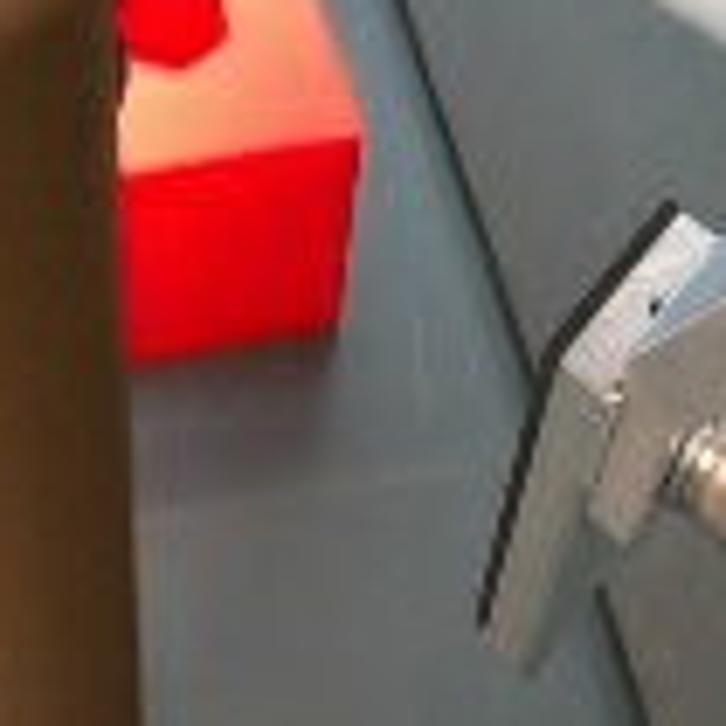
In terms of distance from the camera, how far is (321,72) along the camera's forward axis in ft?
0.917

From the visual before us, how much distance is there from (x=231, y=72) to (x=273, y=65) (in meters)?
0.011

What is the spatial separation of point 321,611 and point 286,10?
11.9cm

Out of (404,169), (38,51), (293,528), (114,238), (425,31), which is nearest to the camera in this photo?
(38,51)

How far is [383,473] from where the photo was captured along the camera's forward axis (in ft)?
0.921

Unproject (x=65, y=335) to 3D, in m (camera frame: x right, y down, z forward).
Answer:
(-0.038, -0.003, 0.135)

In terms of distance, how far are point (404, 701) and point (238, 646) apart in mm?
39

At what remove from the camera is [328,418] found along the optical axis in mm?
288

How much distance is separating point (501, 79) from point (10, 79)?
0.795 ft

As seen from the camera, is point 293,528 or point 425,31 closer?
point 293,528

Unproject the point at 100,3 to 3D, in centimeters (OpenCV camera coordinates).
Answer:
(-2.9, -3.0, 12.1)

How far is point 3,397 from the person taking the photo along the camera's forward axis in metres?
0.133

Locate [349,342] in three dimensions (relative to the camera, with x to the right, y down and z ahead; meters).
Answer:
(-0.004, -0.004, 0.303)

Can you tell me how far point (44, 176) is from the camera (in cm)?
12.1

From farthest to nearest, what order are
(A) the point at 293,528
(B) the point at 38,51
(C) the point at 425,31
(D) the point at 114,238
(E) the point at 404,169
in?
(C) the point at 425,31, (E) the point at 404,169, (A) the point at 293,528, (D) the point at 114,238, (B) the point at 38,51

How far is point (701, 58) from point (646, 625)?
110 mm

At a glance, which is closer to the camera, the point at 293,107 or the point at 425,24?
the point at 293,107

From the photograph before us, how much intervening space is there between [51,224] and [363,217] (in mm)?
210

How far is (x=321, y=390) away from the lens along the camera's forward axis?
0.293 meters

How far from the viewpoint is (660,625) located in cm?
24.8

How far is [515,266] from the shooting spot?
1.020 ft

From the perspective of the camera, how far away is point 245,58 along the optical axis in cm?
28.0
